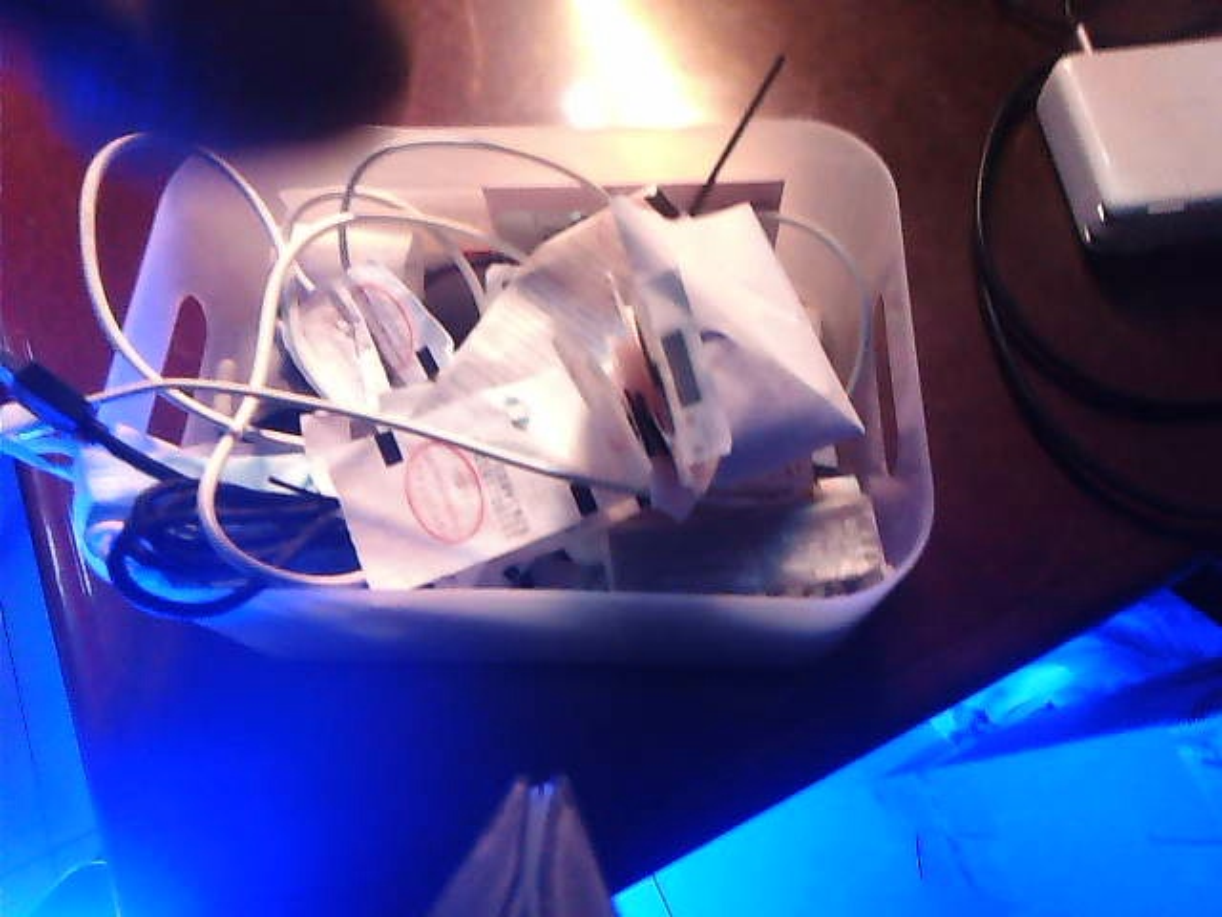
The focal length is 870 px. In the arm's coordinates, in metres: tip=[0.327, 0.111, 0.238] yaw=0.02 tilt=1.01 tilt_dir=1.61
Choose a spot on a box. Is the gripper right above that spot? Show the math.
Box: pixel (841, 612)
Where the gripper would land: (615, 853)
Gap right in the picture ≈ 0.059 m
Gap up in the picture ≈ 0.054 m
Picture right, in the arm's axes = (cos(yaw), sin(yaw)) = (cos(0.02), sin(0.02)) = (1.000, 0.020)
Picture up, in the arm's axes = (-sin(yaw), cos(yaw)) = (-0.020, 1.000)
Move = gap right × picture right + gap up × picture up = 0.059 × (1.000, 0.020) + 0.054 × (-0.020, 1.000) = (0.058, 0.055) m
New position = tip + move = (0.327, 0.111) + (0.058, 0.055) = (0.385, 0.166) m
Length of the move = √(0.058² + 0.055²) = 0.080 m
Lined up (within 0.02 m)? 0.080 ≥ 0.02, so no
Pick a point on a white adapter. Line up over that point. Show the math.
White adapter: pixel (1137, 144)
Where the gripper would land: (615, 853)
Gap right in the picture ≈ 0.193 m
Gap up in the picture ≈ 0.244 m
Picture right, in the arm's axes = (cos(yaw), sin(yaw)) = (cos(0.02), sin(0.02)) = (1.000, 0.020)
Picture up, in the arm's axes = (-sin(yaw), cos(yaw)) = (-0.020, 1.000)
Move = gap right × picture right + gap up × picture up = 0.193 × (1.000, 0.020) + 0.244 × (-0.020, 1.000) = (0.188, 0.248) m
New position = tip + move = (0.327, 0.111) + (0.188, 0.248) = (0.515, 0.359) m
Length of the move = √(0.188² + 0.248²) = 0.311 m
Already lined up (within 0.02 m)? 0.311 ≥ 0.02, so no
